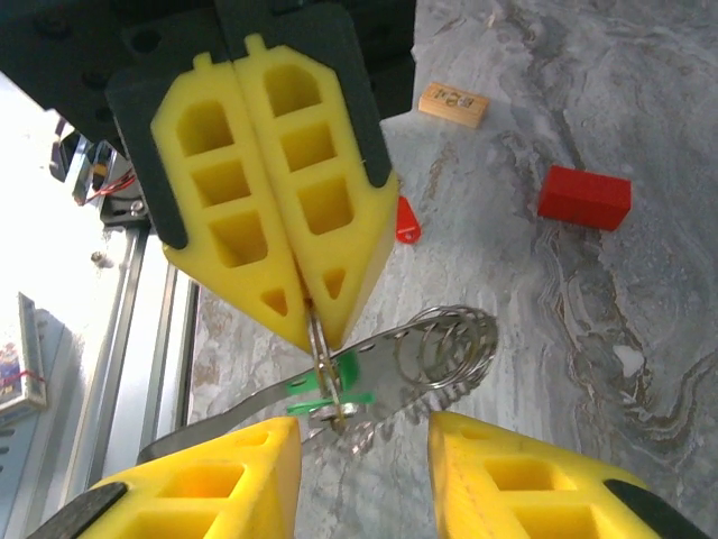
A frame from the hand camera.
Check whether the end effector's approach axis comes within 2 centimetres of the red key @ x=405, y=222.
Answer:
no
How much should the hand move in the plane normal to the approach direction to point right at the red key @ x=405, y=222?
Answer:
35 millimetres right, 41 millimetres down
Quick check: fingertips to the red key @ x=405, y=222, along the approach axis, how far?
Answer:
257 millimetres
